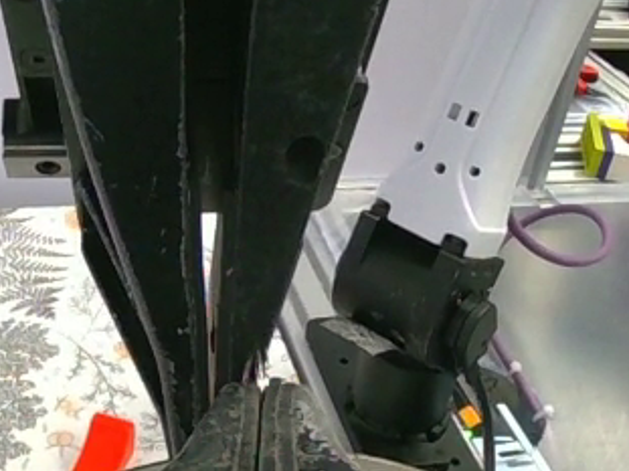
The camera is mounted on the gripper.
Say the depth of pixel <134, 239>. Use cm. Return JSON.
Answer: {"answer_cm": 15.1}
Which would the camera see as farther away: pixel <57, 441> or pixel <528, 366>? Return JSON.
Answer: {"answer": "pixel <528, 366>"}
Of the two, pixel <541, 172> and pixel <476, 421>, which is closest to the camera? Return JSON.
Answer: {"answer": "pixel <476, 421>"}
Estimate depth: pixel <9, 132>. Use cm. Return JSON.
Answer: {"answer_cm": 19.8}
